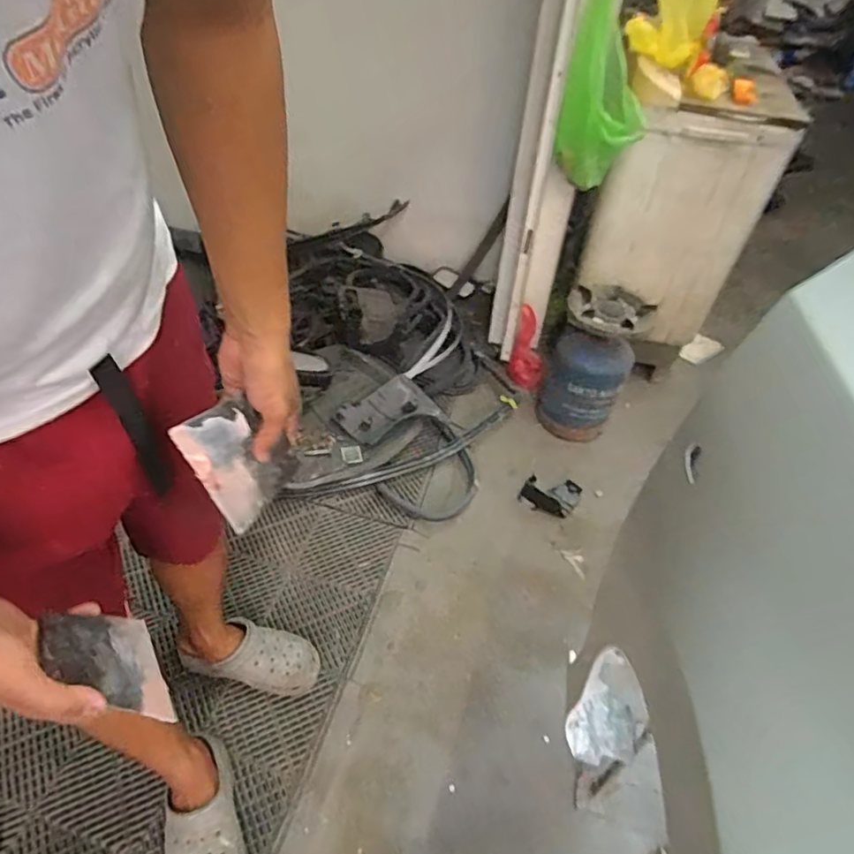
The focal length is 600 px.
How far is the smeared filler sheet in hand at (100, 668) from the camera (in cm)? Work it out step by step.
Endpoints: (38, 621), (177, 721)
True span ≈ 14.6 cm
Span in pixels = √((177 - 38)² + (721 - 621)²) = 171 px
Depth = focal length · true span / span in pixels = 600 · 14.6 / 171 = 51.2 cm
